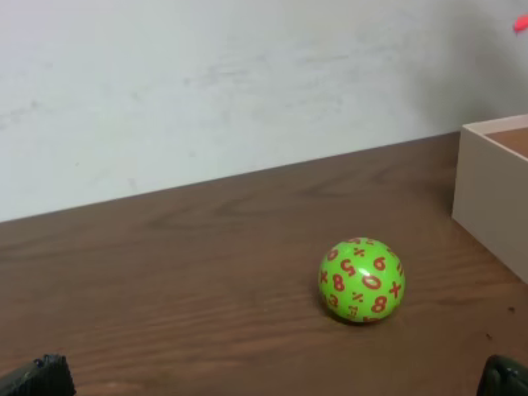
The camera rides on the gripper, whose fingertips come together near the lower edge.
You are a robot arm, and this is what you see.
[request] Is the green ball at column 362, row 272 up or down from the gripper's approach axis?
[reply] Down.
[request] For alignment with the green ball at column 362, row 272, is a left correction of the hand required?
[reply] No.
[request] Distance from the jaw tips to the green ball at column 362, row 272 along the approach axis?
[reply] 19.2 centimetres.
